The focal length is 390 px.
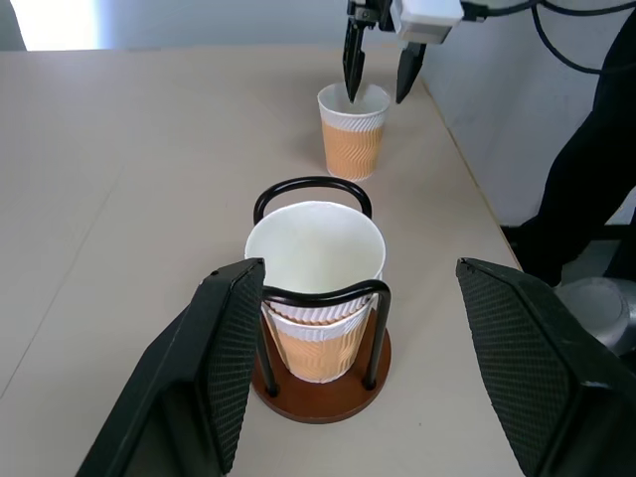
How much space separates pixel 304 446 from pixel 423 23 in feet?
0.958

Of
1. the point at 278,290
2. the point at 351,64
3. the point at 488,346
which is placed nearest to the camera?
the point at 488,346

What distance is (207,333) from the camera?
67 millimetres

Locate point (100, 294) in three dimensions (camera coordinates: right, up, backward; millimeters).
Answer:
(-176, -44, -314)

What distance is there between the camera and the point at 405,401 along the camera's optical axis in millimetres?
258

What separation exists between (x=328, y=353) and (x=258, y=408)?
7.9 cm

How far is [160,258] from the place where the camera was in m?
0.336

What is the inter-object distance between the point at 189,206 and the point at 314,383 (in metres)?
0.216

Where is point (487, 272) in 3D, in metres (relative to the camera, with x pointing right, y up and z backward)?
(0.039, -0.008, -0.091)

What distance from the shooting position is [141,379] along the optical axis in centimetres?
6.2

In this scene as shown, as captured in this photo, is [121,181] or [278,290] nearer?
[278,290]

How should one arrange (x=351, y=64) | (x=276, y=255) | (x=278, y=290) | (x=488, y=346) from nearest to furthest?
(x=488, y=346)
(x=278, y=290)
(x=276, y=255)
(x=351, y=64)

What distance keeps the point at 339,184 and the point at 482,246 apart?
0.622ft

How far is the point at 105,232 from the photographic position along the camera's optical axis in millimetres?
360

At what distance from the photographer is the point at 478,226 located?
366mm

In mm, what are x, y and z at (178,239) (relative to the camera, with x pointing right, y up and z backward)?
(-125, 0, -351)

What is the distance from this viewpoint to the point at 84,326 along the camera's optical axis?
0.296 meters

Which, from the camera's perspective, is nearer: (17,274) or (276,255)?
(276,255)

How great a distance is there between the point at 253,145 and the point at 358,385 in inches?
11.67

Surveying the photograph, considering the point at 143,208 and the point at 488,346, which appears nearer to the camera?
the point at 488,346

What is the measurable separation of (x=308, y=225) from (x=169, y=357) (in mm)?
170

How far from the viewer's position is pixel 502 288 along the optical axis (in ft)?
0.268

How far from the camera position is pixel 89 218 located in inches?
14.67
